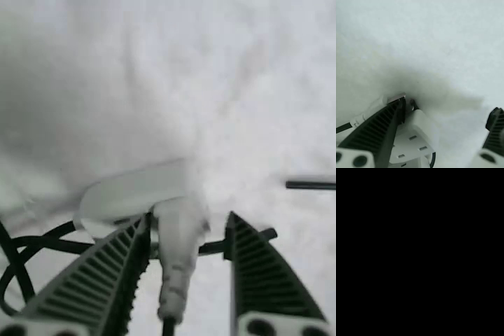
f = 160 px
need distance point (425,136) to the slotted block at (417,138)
Somewhere around 0.7 cm.
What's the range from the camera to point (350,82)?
Roughly 13.8 cm from the viewpoint.
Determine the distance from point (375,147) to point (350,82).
Approximately 7.3 cm.
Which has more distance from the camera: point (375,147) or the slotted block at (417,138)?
It would be the slotted block at (417,138).
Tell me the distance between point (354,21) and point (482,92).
Looks like 12.2 cm.
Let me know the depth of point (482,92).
That's 15.1 cm.
